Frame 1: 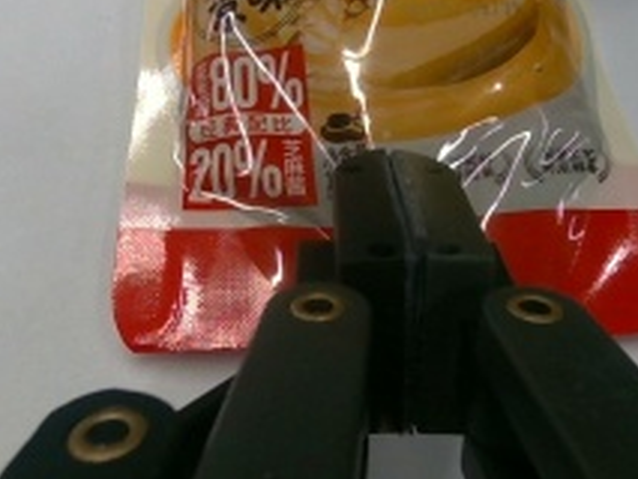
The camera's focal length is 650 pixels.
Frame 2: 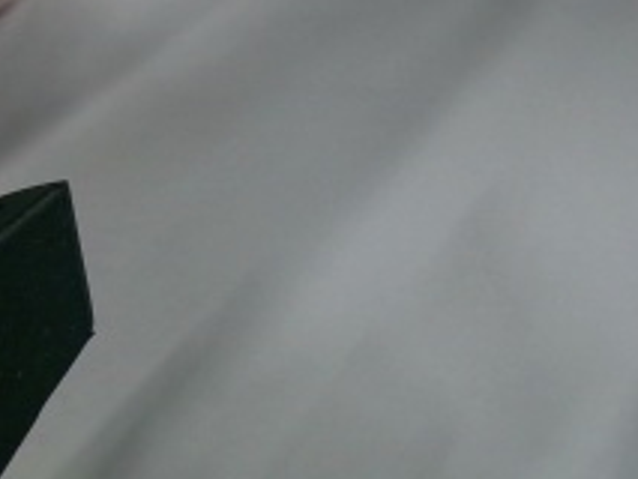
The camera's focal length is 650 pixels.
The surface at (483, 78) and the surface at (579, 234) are 4.9 centimeters apart.
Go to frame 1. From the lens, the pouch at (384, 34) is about 11.0 centimeters away.
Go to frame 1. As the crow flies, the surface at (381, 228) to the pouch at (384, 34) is 4.3 centimeters.
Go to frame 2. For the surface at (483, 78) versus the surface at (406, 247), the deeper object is the surface at (483, 78).
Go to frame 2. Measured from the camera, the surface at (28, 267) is 7.4 centimeters away.
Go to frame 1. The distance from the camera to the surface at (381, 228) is 8.3 centimeters.
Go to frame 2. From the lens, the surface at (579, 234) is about 15.0 centimeters away.
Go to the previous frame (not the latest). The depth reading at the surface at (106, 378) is 10.5 centimeters.
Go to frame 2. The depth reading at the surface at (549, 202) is 15.3 centimeters.
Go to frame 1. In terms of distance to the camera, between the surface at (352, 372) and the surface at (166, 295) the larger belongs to the surface at (166, 295).
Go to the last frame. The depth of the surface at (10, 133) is 14.9 centimeters.
